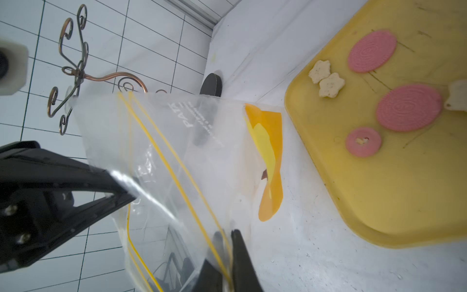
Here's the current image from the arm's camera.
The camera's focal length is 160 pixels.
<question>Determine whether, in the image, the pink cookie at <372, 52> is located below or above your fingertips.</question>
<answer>Above</answer>
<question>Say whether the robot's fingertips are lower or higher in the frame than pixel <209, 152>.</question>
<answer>Lower</answer>
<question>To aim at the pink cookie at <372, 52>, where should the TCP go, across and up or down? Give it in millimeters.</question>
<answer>Right: 164 mm, up: 94 mm</answer>
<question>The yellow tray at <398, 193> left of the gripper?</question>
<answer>No</answer>
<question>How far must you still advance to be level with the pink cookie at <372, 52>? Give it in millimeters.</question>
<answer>150 mm</answer>
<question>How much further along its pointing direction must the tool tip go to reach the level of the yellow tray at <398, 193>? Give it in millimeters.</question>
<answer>58 mm</answer>
